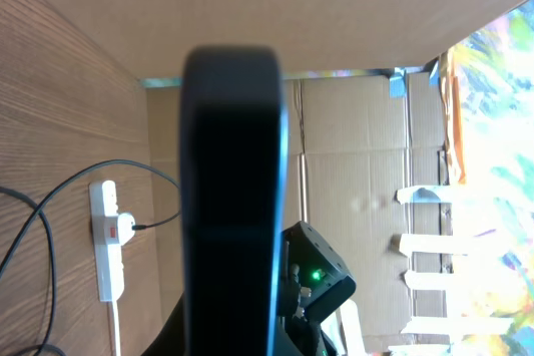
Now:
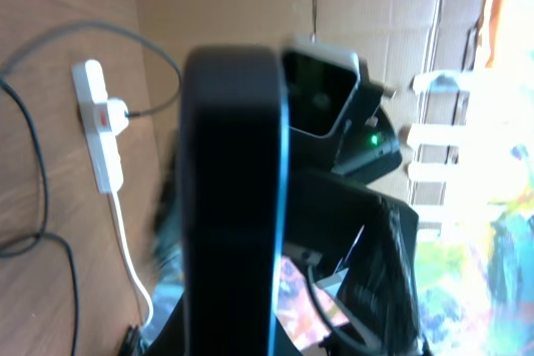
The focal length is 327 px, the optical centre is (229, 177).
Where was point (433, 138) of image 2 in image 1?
[423, 247]
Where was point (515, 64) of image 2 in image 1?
[485, 179]
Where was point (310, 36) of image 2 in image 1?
[300, 156]
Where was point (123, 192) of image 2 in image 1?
[122, 300]
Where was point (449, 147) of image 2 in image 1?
[441, 255]
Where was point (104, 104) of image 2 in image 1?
[115, 217]
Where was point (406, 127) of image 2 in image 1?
[396, 236]
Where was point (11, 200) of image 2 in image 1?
[21, 310]
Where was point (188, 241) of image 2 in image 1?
on the gripper
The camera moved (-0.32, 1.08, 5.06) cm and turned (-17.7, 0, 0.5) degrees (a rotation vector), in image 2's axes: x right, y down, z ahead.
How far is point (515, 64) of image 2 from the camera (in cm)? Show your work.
Same point in image 1: (485, 179)
Lens distortion: small
Without the rotation = (485, 179) rotated by (17.7, 0, -0.5) degrees = (497, 72)
Disparity in x = 497 - 515 = -18 px
Pixels from centre = 497 - 229 = 268 px
Depth = (focal length * move right - pixels from centre * move ahead) / disparity = (327 * (-0.32) - 268 * 5.06) / (-18) = (-104.64 - 1356.08) / (-18) = -1460.72 / (-18) = 81.2 cm
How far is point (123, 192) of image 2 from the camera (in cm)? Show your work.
Same point in image 1: (122, 300)
Lens distortion: small
Without the rotation = (122, 300) rotated by (17.7, 0, -0.5) degrees = (129, 194)
Disparity in x = 129 - 123 = 6 px, too small to triangulate
Depth by eye: about 64.9 cm
